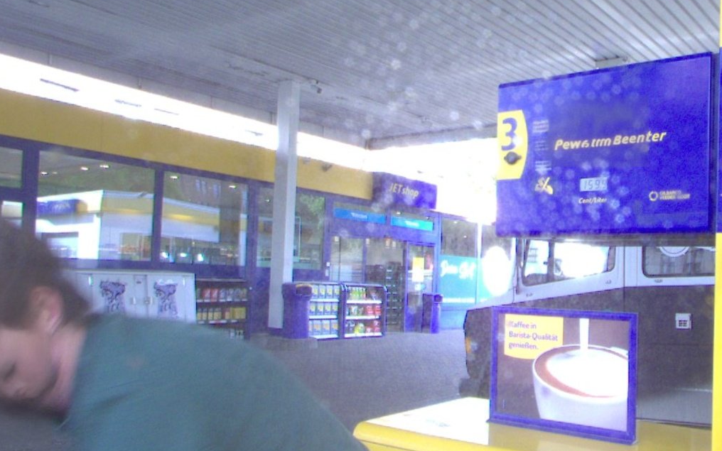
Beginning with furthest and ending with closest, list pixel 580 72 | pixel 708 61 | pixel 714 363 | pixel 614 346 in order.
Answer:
pixel 614 346 → pixel 714 363 → pixel 580 72 → pixel 708 61

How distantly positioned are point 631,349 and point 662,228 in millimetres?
4439

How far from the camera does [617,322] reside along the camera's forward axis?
5300mm

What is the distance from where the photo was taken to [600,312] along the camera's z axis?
5363 millimetres

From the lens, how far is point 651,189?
3.85ft

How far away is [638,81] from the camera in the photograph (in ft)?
4.07

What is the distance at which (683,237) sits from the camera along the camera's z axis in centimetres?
135

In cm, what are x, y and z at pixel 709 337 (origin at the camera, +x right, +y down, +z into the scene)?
(265, 80, 477)

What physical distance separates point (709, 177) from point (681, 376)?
4.16 m

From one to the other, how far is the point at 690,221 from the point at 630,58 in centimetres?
34

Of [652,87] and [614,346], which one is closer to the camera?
[652,87]

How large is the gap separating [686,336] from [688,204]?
4273 millimetres

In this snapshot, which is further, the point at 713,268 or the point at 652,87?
the point at 652,87

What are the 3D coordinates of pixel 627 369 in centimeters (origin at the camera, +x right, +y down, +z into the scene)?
(217, 110, 520)

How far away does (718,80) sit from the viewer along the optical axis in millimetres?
1117

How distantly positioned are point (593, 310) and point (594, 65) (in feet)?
14.7

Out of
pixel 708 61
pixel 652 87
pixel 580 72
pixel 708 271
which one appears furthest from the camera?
pixel 580 72

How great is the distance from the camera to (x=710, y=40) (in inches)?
45.2

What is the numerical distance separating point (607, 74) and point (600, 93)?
250 millimetres

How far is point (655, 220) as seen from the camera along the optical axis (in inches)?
45.7

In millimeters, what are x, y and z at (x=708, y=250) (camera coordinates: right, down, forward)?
(616, 40, 1121)

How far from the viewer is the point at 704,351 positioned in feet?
15.7

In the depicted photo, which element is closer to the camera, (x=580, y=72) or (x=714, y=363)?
(x=580, y=72)
